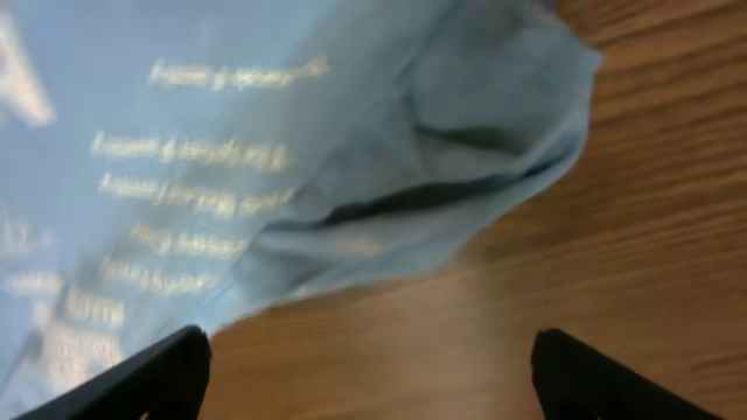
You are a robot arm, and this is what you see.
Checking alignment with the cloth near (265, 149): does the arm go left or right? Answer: left
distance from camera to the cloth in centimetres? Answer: 16.7
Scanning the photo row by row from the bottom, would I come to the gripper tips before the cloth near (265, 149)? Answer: yes
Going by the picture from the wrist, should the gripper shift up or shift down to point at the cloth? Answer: up
